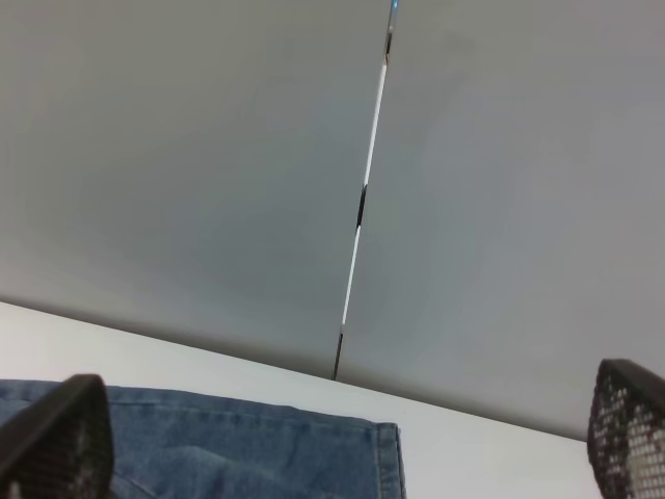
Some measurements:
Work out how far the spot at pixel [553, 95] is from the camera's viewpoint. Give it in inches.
About 16.7 inches.
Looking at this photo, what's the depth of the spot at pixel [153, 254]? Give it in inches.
About 23.0 inches.
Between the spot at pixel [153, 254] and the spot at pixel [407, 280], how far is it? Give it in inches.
About 9.2 inches.
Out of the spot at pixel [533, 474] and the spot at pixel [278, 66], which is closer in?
The spot at pixel [278, 66].
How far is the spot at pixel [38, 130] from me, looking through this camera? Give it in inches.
About 20.6 inches.
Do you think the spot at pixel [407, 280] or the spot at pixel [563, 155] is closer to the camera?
The spot at pixel [563, 155].
